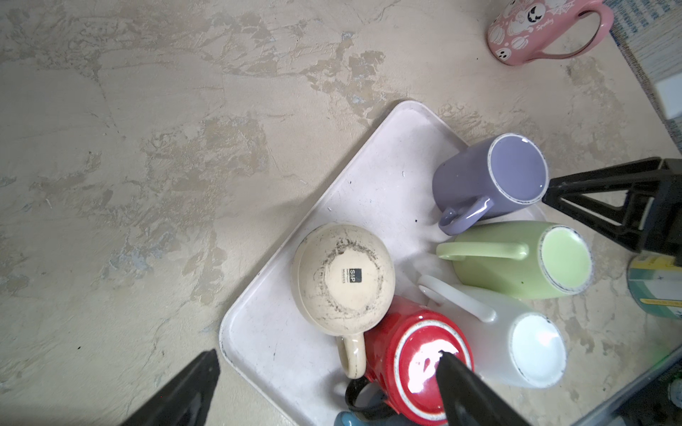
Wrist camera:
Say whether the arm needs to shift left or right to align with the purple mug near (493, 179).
right

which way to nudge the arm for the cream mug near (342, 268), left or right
right

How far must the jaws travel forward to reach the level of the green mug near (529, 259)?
4.4 inches

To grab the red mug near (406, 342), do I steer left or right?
right

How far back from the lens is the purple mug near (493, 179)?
9.4 inches

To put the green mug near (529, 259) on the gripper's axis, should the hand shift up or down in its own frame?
down

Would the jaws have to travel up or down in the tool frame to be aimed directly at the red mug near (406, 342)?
down

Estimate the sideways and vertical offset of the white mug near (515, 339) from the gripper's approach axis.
right 6.1 inches, down 3.6 inches

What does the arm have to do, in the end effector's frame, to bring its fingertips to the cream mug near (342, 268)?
right 0.6 inches, down 1.7 inches, forward 3.7 inches

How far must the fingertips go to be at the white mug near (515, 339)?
7.5 inches

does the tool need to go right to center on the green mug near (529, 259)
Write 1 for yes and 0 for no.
1

